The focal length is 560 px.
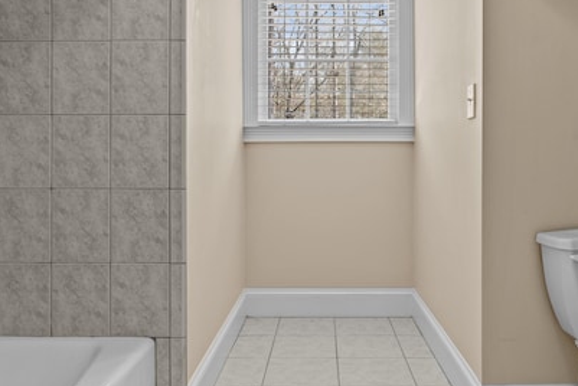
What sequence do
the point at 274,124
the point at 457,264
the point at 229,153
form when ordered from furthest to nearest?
1. the point at 274,124
2. the point at 229,153
3. the point at 457,264

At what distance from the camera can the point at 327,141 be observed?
3184 mm

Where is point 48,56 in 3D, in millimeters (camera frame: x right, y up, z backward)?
(-783, 446, -1857)

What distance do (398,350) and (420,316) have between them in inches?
14.3

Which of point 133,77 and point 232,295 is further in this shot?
point 232,295

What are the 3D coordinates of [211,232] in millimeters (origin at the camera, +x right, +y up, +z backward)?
(-311, -158, -2283)

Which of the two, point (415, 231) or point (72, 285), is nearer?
point (72, 285)

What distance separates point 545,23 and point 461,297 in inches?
40.6

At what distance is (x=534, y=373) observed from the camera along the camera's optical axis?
185cm

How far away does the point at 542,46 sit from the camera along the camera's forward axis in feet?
5.86

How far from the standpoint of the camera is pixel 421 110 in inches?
116

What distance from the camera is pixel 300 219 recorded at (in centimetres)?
321

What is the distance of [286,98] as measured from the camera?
3304 millimetres

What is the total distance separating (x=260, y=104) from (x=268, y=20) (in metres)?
0.50

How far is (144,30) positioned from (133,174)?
0.47m

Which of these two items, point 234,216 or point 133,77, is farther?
point 234,216

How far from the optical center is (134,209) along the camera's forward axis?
6.14 feet

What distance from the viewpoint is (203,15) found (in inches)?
84.1

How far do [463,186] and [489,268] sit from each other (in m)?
0.36

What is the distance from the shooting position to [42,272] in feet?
6.26

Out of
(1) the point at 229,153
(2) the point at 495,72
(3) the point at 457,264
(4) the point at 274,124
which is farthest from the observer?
(4) the point at 274,124

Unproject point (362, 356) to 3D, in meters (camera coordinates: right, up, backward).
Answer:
(0.34, -0.74, -2.56)

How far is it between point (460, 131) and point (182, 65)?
3.47 ft
